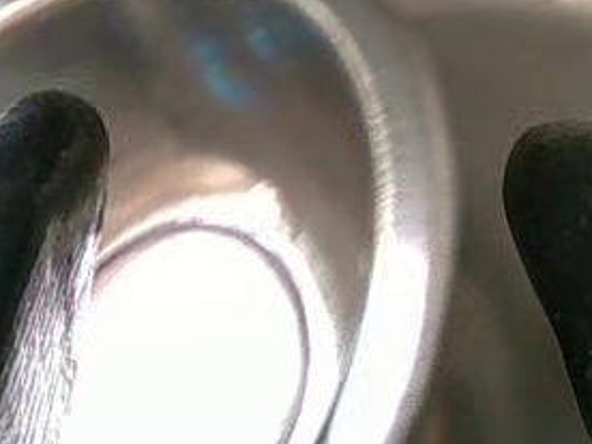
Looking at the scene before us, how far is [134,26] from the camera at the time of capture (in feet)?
0.452

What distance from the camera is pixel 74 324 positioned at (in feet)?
0.276

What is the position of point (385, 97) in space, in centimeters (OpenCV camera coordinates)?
(1.0, -1.4, 10.1)

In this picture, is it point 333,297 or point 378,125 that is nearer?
point 378,125

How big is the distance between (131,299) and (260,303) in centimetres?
2.4

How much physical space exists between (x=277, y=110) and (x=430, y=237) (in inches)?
1.88

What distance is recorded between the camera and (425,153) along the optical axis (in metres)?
0.096

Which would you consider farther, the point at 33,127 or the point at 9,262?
the point at 33,127

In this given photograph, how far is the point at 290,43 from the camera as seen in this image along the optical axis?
120 millimetres

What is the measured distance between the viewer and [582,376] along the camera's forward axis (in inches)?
3.49

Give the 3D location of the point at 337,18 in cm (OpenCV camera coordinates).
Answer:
(0.5, -2.6, 10.9)

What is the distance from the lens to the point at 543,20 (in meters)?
0.144

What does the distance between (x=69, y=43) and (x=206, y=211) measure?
37 mm

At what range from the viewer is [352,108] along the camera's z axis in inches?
4.37

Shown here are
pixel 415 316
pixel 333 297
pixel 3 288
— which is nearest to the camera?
pixel 3 288

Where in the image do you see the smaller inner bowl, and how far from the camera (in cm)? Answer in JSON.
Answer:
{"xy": [200, 365], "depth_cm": 14.1}

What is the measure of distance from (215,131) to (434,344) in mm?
69

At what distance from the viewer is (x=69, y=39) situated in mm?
144
